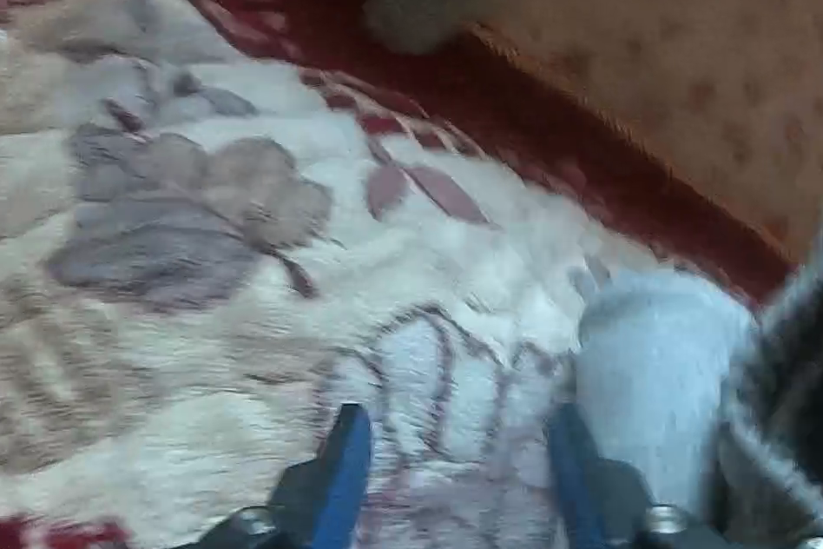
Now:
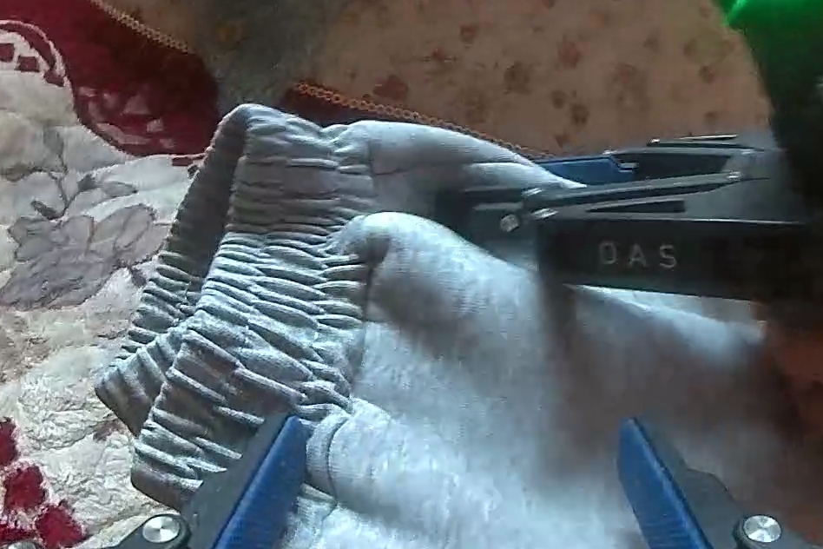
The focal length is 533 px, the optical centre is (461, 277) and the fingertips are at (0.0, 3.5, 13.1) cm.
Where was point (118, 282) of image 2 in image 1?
[268, 283]
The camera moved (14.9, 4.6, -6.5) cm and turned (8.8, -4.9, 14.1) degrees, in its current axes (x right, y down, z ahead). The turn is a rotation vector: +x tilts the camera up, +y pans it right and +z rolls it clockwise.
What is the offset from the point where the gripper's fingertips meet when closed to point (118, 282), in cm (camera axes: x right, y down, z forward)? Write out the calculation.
Match in image 1: (268, 283)
Lens distortion: too large to triangulate
Depth: about 26.7 cm
Right of the camera: about -20.2 cm
Down from the camera: about 0.3 cm
From the fingertips = (right, down, depth) - fingertips = (-20.2, 0.3, 26.7) - (0.0, 3.5, 13.1) = (-20.2, -3.2, 13.6) cm
Would closing now pinch that exact spot? no
